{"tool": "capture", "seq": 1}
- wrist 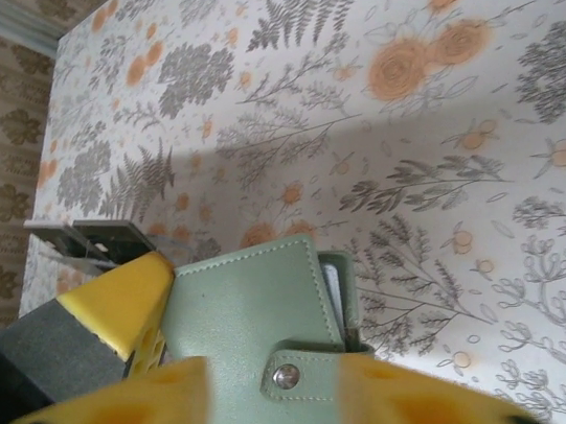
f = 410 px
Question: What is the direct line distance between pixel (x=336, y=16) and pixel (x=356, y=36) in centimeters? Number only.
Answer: 3.1

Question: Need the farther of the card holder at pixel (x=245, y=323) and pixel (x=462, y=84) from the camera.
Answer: pixel (x=462, y=84)

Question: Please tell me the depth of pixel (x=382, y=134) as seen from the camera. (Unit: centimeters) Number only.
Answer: 29.0

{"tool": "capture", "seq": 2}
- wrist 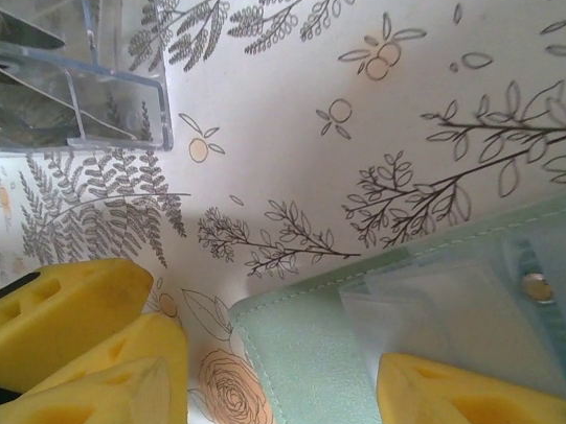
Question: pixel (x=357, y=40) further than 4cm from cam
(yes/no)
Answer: yes

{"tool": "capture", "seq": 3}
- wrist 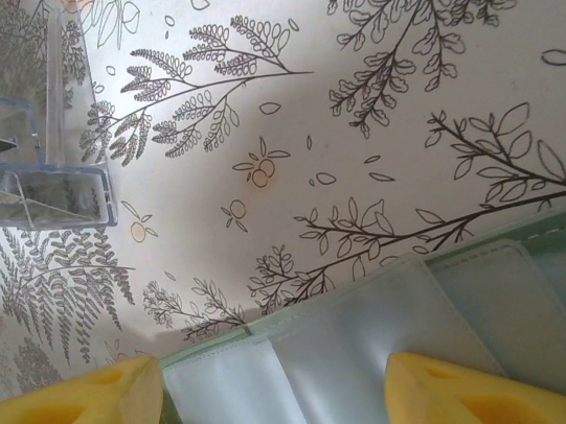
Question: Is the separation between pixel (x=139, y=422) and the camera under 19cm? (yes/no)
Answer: yes

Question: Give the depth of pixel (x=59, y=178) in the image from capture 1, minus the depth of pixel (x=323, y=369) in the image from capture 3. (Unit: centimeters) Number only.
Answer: 50.6

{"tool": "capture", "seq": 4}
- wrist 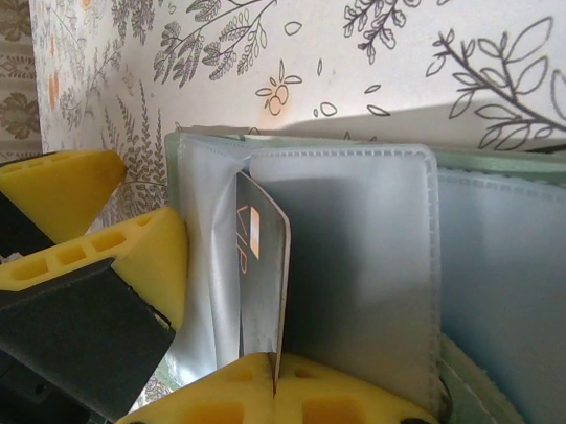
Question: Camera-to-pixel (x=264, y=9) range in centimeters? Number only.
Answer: 10.6

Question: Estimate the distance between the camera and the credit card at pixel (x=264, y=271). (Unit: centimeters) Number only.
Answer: 9.5

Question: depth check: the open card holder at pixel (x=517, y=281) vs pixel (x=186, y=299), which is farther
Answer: pixel (x=186, y=299)

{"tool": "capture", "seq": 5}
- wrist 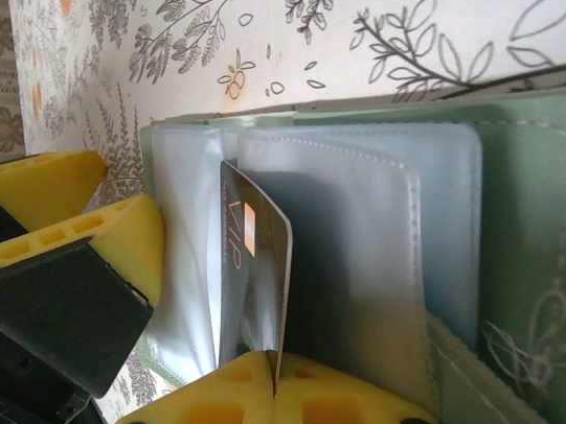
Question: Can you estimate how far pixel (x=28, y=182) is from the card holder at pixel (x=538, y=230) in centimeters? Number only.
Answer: 22.9

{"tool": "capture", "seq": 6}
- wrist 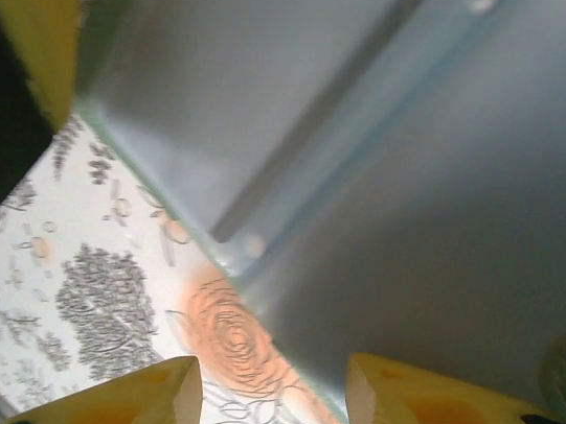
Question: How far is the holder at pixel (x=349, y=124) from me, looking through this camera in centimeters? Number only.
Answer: 9.3

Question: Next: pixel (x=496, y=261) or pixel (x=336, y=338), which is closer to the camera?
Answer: pixel (x=496, y=261)

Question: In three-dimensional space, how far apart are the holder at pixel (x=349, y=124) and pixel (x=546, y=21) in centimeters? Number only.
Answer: 3.9

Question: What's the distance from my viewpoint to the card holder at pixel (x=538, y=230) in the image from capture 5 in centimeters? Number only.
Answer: 5.7

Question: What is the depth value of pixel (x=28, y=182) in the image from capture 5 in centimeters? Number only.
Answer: 20.9

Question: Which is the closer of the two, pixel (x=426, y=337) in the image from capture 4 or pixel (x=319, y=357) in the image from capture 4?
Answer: pixel (x=426, y=337) in the image from capture 4

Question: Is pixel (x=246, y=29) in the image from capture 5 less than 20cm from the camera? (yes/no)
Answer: yes

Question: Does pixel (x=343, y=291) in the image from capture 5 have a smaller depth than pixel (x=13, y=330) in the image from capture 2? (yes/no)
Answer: yes

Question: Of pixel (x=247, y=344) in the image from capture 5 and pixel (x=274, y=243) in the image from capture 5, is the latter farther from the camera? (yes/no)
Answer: no

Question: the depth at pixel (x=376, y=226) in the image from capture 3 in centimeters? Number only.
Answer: 9.4

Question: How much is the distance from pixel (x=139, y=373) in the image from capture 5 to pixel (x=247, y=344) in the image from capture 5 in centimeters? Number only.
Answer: 14.6

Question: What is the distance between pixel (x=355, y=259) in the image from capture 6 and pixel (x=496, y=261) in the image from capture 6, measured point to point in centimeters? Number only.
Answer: 3.0

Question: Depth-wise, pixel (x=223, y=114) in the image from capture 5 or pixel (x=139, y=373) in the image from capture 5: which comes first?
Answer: pixel (x=223, y=114) in the image from capture 5

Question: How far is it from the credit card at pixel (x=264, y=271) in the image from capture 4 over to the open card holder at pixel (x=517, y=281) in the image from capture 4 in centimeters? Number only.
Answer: 5.3

